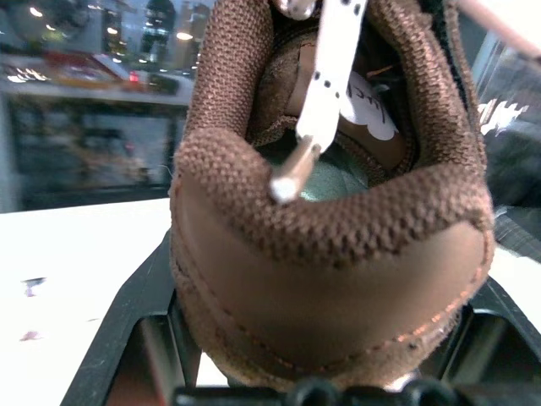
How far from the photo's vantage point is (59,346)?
0.307m

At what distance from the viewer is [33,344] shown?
0.995ft

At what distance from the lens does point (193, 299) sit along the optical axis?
61 mm

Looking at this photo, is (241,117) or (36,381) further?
(36,381)

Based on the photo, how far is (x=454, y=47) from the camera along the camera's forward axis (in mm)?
61

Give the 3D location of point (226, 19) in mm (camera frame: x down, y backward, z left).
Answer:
(-35, -62, 8)

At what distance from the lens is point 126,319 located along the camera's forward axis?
62 mm

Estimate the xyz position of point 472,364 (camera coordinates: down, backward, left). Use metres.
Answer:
(0.033, -0.067, -0.041)

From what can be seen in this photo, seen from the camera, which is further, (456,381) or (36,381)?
(36,381)

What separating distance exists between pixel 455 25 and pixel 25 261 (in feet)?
1.565

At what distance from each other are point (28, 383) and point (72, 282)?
121mm

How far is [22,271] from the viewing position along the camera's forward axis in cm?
37.9

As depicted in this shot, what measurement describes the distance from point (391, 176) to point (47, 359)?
34.8 cm

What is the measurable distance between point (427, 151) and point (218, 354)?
0.054 metres

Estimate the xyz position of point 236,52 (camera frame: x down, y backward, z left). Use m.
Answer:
(-0.029, -0.064, 0.006)

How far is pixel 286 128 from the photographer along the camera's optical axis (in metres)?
0.071

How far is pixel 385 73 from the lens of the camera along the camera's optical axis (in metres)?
0.065

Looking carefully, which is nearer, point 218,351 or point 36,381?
point 218,351

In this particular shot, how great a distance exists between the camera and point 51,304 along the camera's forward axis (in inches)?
13.58
